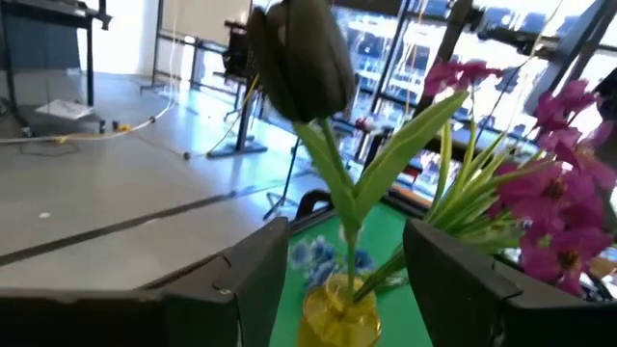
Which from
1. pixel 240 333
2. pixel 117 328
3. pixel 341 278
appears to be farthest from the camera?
pixel 341 278

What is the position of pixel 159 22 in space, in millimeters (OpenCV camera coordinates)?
(-1936, -1963, 3941)

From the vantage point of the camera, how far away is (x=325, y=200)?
1.987 feet

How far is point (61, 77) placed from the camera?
3255 millimetres

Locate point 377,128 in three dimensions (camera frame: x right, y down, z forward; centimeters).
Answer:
(41.8, -30.5, 198.3)

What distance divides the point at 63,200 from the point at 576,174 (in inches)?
88.79

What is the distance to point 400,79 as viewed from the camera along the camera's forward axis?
11.272 feet

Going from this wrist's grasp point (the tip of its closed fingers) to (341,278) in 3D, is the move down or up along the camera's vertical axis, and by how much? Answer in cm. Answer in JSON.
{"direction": "down", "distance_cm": 7.4}

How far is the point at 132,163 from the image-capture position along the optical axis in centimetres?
238.4

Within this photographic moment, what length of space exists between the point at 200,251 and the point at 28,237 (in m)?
0.778

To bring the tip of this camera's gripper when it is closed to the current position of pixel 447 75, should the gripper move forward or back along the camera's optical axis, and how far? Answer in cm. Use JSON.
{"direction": "forward", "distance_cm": 14.8}

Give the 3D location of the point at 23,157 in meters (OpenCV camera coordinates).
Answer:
(-1.930, -0.128, 2.071)

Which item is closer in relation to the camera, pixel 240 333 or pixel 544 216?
pixel 240 333

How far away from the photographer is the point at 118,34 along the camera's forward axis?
3823 mm

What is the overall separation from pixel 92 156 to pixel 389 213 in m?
2.455

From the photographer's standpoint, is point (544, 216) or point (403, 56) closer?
point (544, 216)

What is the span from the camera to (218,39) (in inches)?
143.63

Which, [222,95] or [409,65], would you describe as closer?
[409,65]

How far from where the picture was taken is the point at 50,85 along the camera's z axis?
9.989 ft

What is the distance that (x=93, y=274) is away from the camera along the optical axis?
4.475 ft

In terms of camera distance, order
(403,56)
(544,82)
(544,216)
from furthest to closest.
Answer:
(403,56) > (544,82) > (544,216)

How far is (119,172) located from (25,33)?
1747 millimetres

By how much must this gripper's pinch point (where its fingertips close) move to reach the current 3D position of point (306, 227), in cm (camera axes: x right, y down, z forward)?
(-1.9, 6.8, 42.1)

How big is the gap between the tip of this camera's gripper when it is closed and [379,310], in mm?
337

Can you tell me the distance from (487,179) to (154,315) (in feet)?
0.712

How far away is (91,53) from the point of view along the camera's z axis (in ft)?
8.618

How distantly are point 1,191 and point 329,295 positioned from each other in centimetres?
224.4
